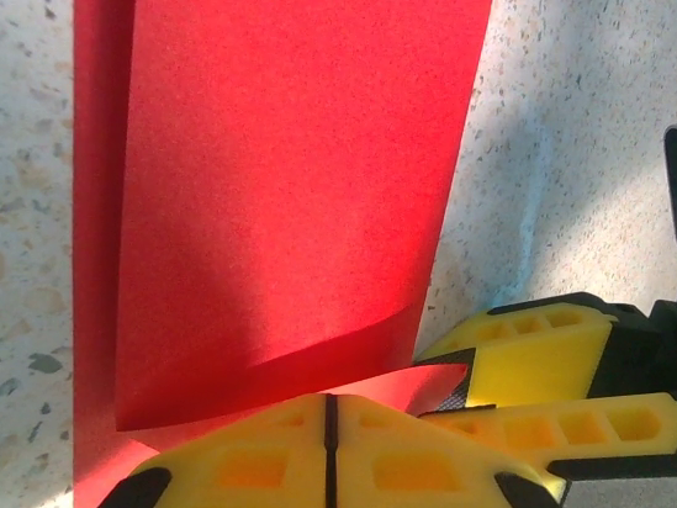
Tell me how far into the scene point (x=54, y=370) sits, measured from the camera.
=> 75 millimetres
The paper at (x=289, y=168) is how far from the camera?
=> 96 millimetres
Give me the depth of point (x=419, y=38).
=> 111 millimetres
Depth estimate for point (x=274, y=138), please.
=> 91 millimetres
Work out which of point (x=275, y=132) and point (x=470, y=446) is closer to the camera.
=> point (x=470, y=446)
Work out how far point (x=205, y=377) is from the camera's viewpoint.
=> 97 millimetres
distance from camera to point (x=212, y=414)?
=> 102 millimetres
